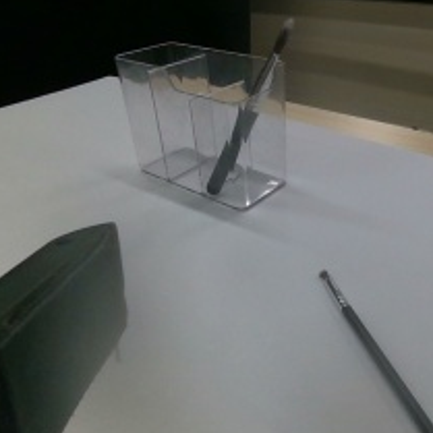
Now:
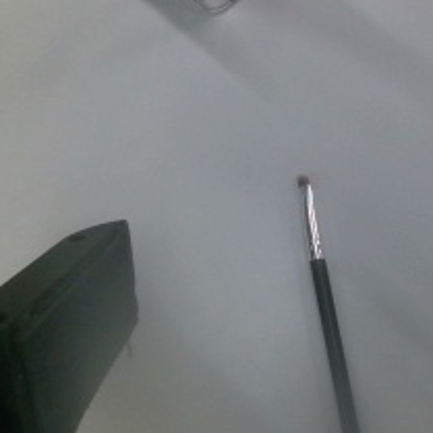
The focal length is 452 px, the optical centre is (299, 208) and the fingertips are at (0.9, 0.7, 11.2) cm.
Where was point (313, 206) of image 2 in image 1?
[335, 281]
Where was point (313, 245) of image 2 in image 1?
[341, 301]
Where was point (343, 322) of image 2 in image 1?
[375, 337]
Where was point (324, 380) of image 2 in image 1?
[370, 373]
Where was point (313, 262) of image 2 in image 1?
[343, 308]
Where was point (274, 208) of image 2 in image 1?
[308, 289]
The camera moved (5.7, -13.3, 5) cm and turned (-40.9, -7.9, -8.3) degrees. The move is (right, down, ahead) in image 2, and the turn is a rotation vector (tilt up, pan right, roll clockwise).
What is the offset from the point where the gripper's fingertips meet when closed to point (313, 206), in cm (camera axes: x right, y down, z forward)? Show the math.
Match in image 1: (335, 281)
Lens distortion: small
With the camera's turn undone = (335, 281) rotated by (40.9, 7.9, 8.3) degrees = (427, -62)
Parallax in y = -62 − 206 = -268 px
Pixels from centre = -62 − 208 = -270 px
Depth = (focal length × move down − pixels from centre × move ahead) / parallax = (452 × (-13.3) − (-270) × 5) / (-268) = (-6011.6 − (-1350)) / (-268) = -4661.6 / (-268) = 17.4 cm
Right of the camera = (x − centre x) × depth / focal length = (313 − 299) × 17.4 / 452 = 0.5 cm
Down from the camera = (y − centre y) × depth / focal length = (206 − 208) × 17.4 / 452 = -0.1 cm
From the fingertips = (right, down, depth) − fingertips = (0.5, -0.1, 17.4) − (0.9, 0.7, 11.2) = (-0.4, -0.8, 6.2) cm
Between the fingers? no
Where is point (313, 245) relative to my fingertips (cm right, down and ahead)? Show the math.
Match in image 1: (341, 301)
Lens distortion: small
With the camera's turn undone = (341, 301) rotated by (40.9, 7.9, 8.3) degrees = (427, -35)
Parallax in y = -35 − 245 = -280 px
Pixels from centre = -35 − 208 = -243 px
Depth = (focal length × move down − pixels from centre × move ahead) / parallax = (452 × (-13.3) − (-243) × 5) / (-280) = (-6011.6 − (-1215)) / (-280) = -4796.6 / (-280) = 17.1 cm
Right of the camera = (x − centre x) × depth / focal length = (313 − 299) × 17.1 / 452 = 0.5 cm
Down from the camera = (y − centre y) × depth / focal length = (245 − 208) × 17.1 / 452 = 1.4 cm
From the fingertips = (right, down, depth) − fingertips = (0.5, 1.4, 17.1) − (0.9, 0.7, 11.2) = (-0.4, 0.7, 5.9) cm
Between the fingers? no
